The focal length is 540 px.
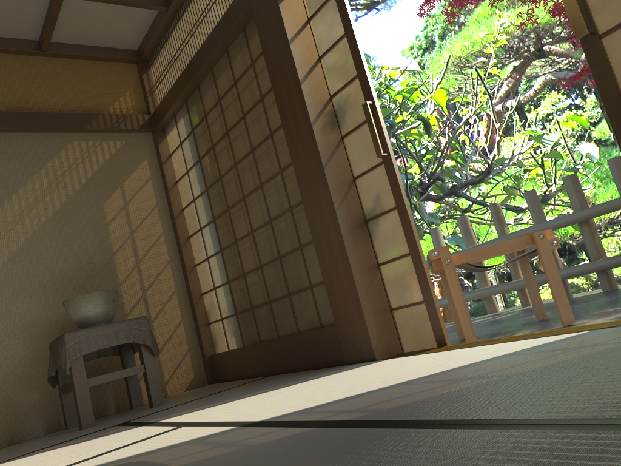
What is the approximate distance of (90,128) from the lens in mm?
4370

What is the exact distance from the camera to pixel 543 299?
7.93 metres

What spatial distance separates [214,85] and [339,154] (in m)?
1.44

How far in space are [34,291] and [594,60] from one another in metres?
3.72

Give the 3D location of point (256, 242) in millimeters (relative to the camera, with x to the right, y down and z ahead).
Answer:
(-371, 65, 3715)

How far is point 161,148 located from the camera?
4.67m

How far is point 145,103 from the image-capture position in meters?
4.79

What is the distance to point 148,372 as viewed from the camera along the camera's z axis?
11.5ft

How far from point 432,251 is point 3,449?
2896 mm

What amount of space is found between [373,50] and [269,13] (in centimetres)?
648

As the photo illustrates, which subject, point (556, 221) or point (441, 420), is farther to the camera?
point (556, 221)

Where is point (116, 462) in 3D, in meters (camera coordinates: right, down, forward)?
(-0.61, 0.72, 1.69)

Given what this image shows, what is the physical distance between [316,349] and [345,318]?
0.43 meters

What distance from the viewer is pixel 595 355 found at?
4.52ft

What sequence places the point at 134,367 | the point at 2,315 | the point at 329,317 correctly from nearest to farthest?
the point at 329,317
the point at 134,367
the point at 2,315

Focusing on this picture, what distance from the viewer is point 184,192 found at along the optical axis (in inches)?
179

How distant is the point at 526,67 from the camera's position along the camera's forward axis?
8.06m

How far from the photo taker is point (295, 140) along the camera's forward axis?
308 centimetres

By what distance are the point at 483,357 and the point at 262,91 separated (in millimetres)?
2281

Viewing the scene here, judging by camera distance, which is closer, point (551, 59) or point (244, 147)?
point (244, 147)

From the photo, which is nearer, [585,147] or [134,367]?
[134,367]

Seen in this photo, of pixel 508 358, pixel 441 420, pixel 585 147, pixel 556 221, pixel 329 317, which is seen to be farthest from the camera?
pixel 585 147

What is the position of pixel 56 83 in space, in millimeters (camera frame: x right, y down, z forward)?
(-2075, -1219, 4387)
